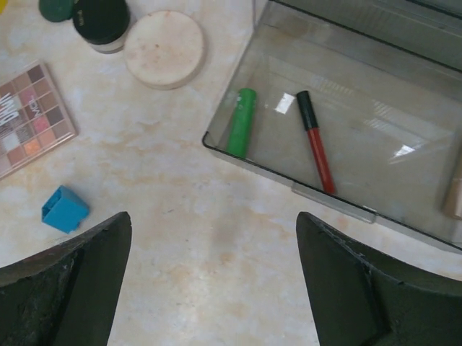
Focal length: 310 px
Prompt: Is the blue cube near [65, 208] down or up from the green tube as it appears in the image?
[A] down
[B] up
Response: A

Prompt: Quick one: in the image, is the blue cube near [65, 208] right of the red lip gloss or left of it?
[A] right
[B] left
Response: B

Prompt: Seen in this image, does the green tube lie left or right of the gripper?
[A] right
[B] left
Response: A

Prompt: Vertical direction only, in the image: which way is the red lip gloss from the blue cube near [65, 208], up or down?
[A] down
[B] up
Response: B

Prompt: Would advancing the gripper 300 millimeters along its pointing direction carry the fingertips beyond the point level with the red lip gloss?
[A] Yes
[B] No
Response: A

